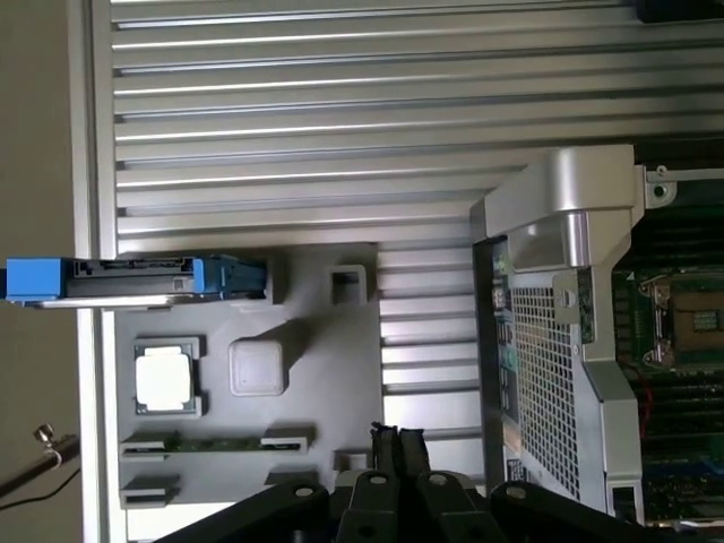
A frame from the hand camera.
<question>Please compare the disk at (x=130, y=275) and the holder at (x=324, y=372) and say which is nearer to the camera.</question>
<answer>The disk</answer>
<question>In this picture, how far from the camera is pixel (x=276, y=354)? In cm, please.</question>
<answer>22.6 cm</answer>
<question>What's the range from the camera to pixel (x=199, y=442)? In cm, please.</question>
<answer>35.4 cm</answer>
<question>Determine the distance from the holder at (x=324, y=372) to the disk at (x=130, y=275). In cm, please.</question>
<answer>18.7 cm</answer>
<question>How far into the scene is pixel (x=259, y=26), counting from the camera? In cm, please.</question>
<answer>37.9 cm</answer>
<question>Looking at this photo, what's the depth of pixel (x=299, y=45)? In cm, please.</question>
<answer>37.9 cm</answer>
